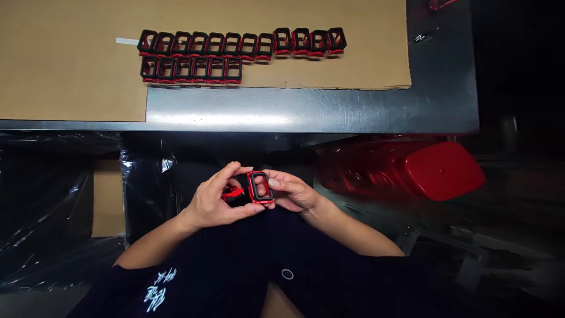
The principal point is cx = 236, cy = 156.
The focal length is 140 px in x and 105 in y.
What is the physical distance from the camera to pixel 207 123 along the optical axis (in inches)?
10.97

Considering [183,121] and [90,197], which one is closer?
[183,121]

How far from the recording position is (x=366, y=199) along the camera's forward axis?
3.650 feet

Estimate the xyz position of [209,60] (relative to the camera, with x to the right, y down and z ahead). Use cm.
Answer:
(-5.0, -23.5, 25.8)

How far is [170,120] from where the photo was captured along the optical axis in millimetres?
277

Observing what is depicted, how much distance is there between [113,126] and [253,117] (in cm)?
27.6

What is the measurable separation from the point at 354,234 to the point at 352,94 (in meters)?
0.353

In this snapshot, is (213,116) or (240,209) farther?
(213,116)

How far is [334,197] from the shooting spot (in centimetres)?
113.5

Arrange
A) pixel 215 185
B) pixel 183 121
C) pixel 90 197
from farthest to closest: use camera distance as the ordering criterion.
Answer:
pixel 90 197, pixel 183 121, pixel 215 185

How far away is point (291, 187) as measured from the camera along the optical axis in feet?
0.674

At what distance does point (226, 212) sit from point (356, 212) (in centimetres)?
148.8

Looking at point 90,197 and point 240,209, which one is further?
point 90,197

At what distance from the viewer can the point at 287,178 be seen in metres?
0.245

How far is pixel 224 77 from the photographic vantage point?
26.2 centimetres

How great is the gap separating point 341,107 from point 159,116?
37.2 cm

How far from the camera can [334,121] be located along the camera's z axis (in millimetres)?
288

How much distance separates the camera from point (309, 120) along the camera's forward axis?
0.285m

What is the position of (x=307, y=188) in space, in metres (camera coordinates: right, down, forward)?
(0.110, 0.068, 0.216)

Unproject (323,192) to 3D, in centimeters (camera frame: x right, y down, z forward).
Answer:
(70.2, 39.0, 111.8)

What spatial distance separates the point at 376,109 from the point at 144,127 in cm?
48.0

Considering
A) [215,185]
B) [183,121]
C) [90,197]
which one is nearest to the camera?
[215,185]

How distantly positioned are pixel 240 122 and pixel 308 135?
0.857 meters
